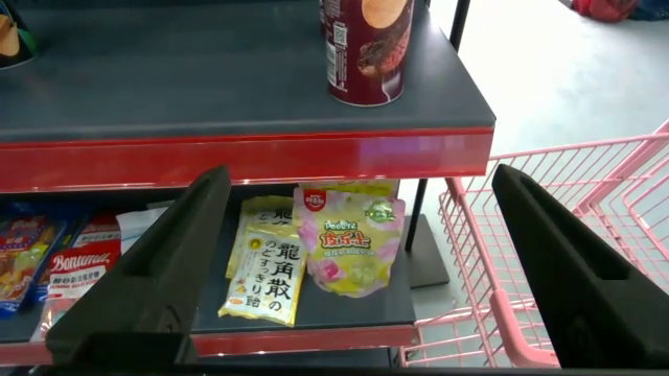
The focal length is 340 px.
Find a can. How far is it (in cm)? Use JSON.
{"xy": [368, 24], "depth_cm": 23.8}
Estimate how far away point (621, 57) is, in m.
2.215
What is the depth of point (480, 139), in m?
0.287
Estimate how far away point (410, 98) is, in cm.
30.0
